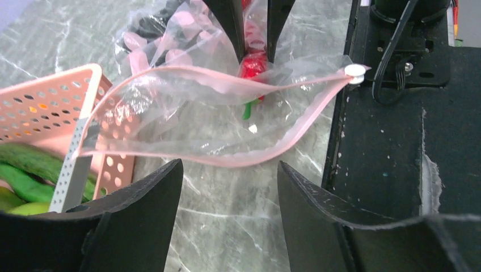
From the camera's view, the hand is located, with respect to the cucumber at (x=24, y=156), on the right.
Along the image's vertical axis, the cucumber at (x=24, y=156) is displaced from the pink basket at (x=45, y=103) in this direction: down.
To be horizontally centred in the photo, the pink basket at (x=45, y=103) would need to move right.
